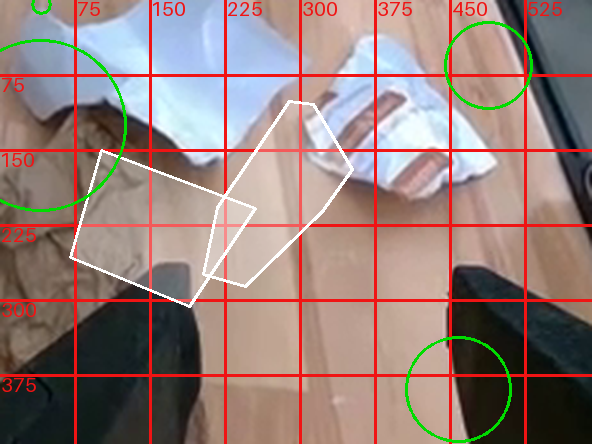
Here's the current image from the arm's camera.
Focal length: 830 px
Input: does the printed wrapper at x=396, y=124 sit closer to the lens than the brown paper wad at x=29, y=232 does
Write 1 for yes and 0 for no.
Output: 0
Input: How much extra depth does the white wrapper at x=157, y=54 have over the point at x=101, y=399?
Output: 217 millimeters
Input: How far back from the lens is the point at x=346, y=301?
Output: 276 millimeters
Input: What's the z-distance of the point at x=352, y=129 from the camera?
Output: 310 millimeters
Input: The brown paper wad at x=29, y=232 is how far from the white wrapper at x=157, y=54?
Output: 87 millimeters
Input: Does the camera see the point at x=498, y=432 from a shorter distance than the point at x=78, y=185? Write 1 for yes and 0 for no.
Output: 1
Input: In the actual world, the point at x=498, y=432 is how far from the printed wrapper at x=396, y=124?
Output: 227 millimeters
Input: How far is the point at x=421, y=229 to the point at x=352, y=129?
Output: 45 millimeters
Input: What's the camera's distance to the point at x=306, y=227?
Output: 287 millimeters
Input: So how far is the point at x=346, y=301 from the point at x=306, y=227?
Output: 30 millimeters
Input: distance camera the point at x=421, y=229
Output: 311 millimeters
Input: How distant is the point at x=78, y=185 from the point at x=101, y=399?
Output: 190 millimeters
